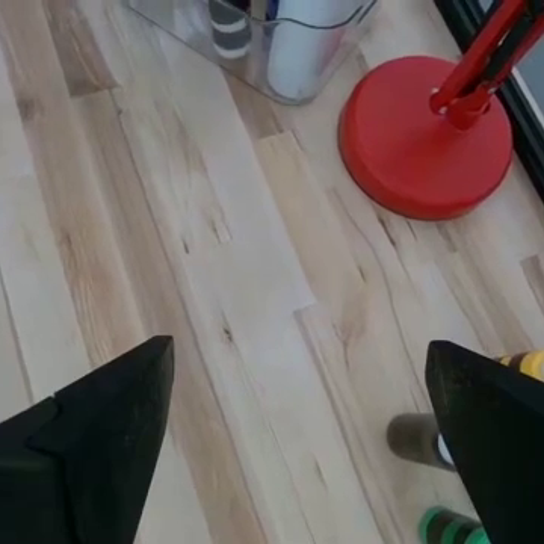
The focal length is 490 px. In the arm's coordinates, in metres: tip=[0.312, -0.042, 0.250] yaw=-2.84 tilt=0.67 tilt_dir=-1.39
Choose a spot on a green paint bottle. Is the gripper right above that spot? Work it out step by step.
Green paint bottle: at (440, 523)
Spot straight below the gripper: (238, 407)
Gap right in the picture: about 0.138 m
Gap up in the picture: about -0.076 m
Picture right, in the arm's axes = (cos(yaw), sin(yaw)) = (cos(-2.84), sin(-2.84)) = (-0.955, -0.297)
Picture up, in the arm's axes = (-sin(yaw), cos(yaw)) = (0.297, -0.955)
Move = gap right * picture right + gap up * picture up = 0.138 * (-0.955, -0.297) + (-0.076) * (0.297, -0.955) = (-0.154, 0.032) m
New position = tip + move = (0.312, -0.042) + (-0.154, 0.032) = (0.158, -0.010) m
Length of the move = sqrt((-0.154)^2 + 0.032^2) = 0.157 m
Lined up (within 0.02 m)? 0.157 >= 0.02, so no
